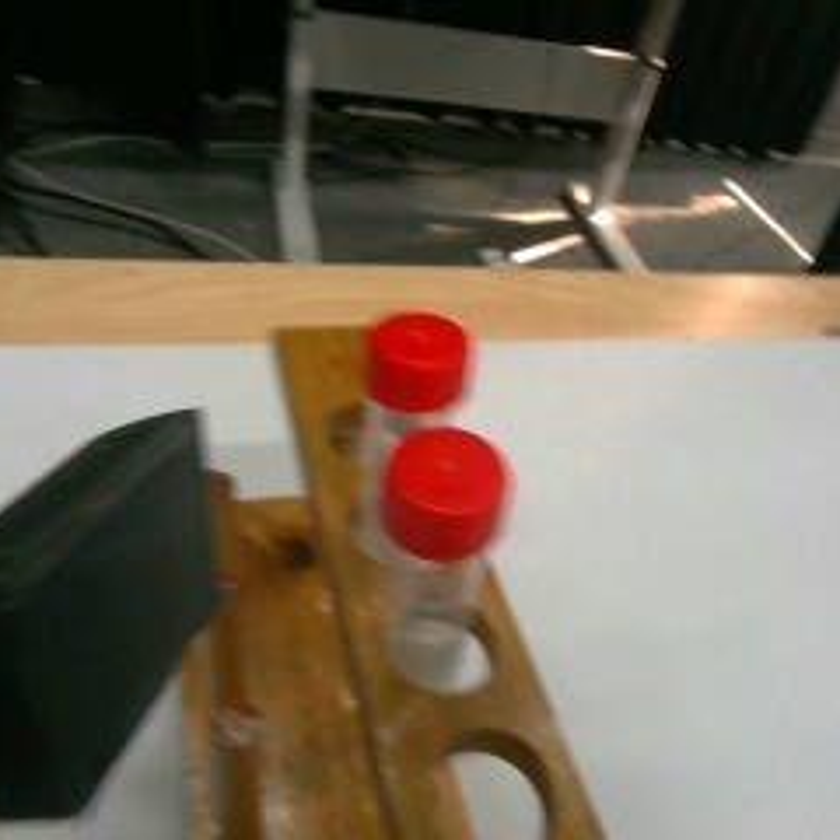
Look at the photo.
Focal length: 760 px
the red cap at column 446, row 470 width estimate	1.8 centimeters
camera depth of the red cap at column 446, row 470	12.0 centimeters
